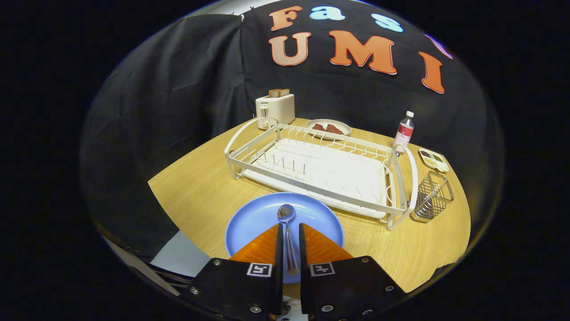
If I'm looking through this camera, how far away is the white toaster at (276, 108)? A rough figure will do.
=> Roughly 51 cm.
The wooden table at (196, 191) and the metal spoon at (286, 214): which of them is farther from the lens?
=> The wooden table is more distant.
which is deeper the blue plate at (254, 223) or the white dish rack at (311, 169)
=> The white dish rack, I'd say.
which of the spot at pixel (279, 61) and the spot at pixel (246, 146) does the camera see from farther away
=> That's the spot at pixel (279, 61).
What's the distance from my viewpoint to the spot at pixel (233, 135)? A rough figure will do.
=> Maybe 63 cm.
